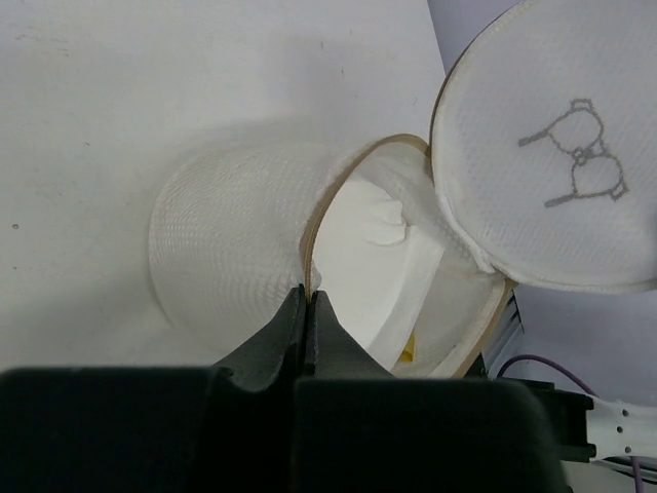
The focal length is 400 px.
(1) please estimate depth for pixel (528, 110)
(in mm)
Solution: 201mm.
(2) How much distance separates the camera from pixel (606, 405) in mm?
Solution: 409mm.
(3) Checking: how far is pixel (620, 168) from my camera right now in mm?
Solution: 194mm.
(4) What's the depth of pixel (129, 20) in this frame in mm?
Solution: 275mm.
(5) How far does the camera sit from pixel (84, 287) in mm?
Solution: 237mm.
(6) Give the depth of pixel (109, 248) relative to the camera. (in mm)
Solution: 250mm.
